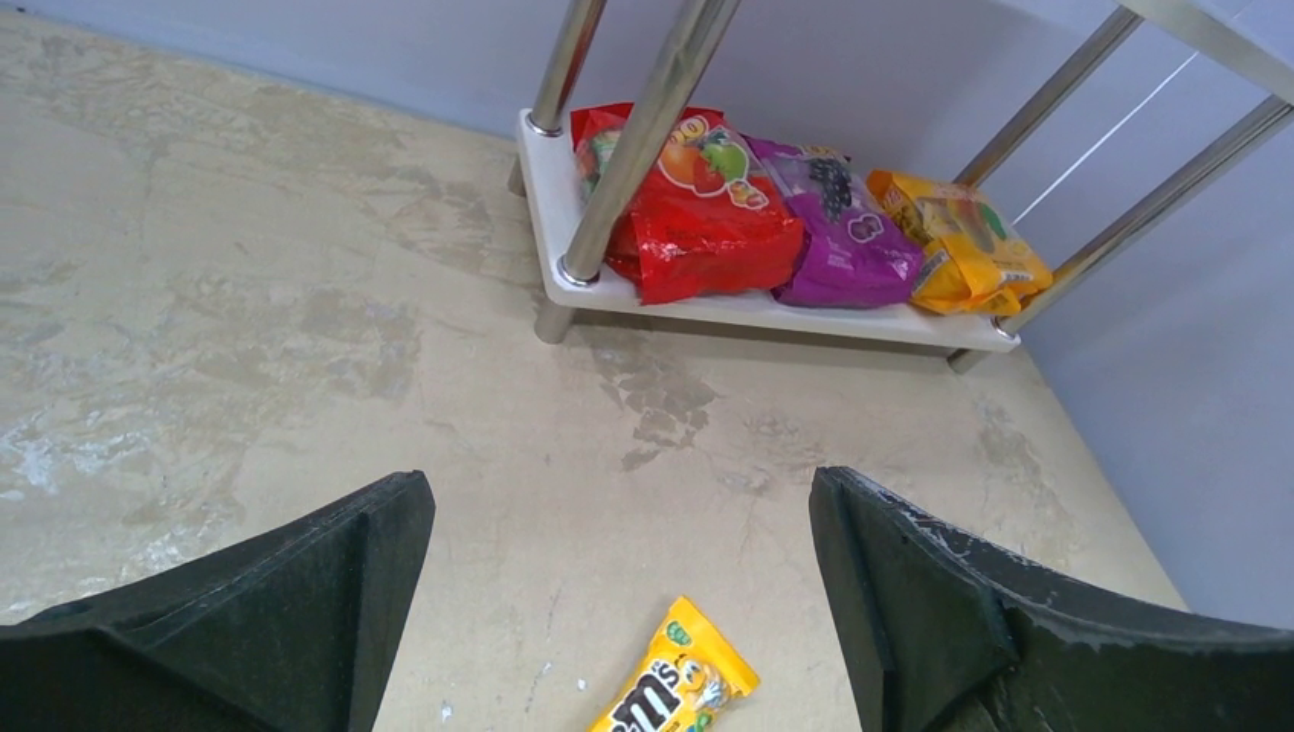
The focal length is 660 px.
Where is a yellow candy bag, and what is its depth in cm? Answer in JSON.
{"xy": [986, 270], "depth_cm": 55.3}
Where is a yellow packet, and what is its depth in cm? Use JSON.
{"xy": [693, 674], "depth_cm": 35.6}
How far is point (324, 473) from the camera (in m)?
0.36
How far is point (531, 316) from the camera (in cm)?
49.0
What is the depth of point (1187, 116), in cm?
70.8
